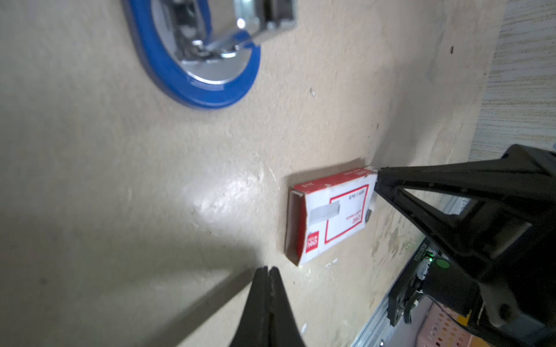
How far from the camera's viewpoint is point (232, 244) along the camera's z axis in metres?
0.087

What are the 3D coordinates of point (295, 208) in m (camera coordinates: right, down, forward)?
(0.015, 0.019, 0.100)

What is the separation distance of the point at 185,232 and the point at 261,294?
3.6 centimetres

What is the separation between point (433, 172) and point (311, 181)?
0.085 m

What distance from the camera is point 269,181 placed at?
0.092 m

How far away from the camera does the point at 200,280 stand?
8.1 centimetres

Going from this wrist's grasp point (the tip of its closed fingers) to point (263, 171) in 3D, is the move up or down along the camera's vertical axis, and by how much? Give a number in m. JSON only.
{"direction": "up", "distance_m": 0.049}

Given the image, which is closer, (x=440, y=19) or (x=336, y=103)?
(x=336, y=103)

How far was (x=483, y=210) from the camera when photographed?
12.0cm

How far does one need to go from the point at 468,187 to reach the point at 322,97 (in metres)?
0.099

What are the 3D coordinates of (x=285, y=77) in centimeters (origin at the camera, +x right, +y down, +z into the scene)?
(0.8, -3.7, 8.5)

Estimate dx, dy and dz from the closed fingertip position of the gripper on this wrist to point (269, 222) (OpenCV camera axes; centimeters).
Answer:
(0.2, -2.5, 0.3)

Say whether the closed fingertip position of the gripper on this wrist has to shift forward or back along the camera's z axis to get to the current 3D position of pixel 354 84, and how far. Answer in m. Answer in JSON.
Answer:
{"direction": "forward", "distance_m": 0.021}

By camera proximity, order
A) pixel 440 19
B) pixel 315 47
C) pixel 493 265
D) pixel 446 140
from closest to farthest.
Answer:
pixel 315 47
pixel 493 265
pixel 440 19
pixel 446 140

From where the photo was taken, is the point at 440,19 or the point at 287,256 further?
the point at 440,19

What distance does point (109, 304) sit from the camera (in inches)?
2.47

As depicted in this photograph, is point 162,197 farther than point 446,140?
No

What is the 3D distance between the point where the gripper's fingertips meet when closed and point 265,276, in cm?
1.2

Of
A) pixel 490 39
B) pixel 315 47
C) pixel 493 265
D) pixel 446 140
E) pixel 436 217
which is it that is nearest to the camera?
pixel 315 47

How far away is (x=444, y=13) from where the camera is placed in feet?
0.567

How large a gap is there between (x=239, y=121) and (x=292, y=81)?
0.032 meters

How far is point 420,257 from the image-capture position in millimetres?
307

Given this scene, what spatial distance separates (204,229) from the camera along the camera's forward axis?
0.077 m

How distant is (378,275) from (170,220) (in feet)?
0.805

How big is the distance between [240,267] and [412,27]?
0.193m

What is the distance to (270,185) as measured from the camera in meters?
0.093

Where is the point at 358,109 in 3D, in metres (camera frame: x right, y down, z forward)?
(0.059, -0.035, 0.124)
